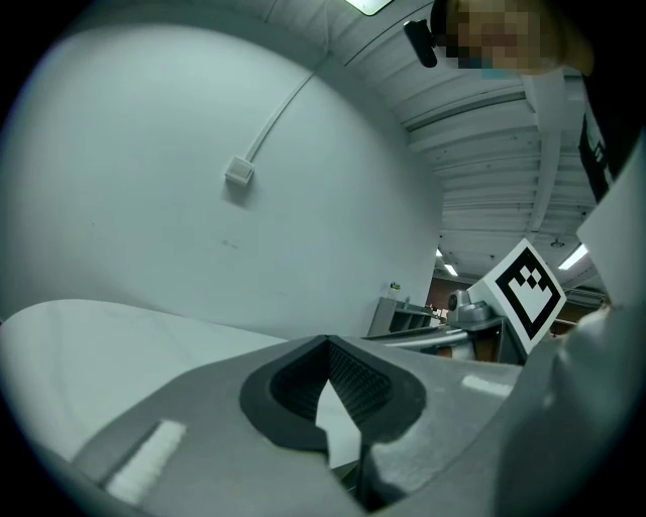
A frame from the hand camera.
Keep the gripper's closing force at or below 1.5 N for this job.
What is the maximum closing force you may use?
1.5 N
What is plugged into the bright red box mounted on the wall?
The box on the wall is white, not red, and a pale conduit or cable runs up from it.
Say the depth of the point at <186, 285>.
Approx. 0.424 m
Which is the far one, the white wall at <203, 203> or the point at <350, 291>?
The point at <350, 291>
Find the depth of the point at <460, 243>.
Approx. 2.696 m
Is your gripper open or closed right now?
The dark gripper fingers look open at the near end, with a gap between them.
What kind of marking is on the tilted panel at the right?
It has a black and white square marker pattern, like a fiducial tag.
Find the depth of the point at <397, 192>.
Approx. 0.996 m
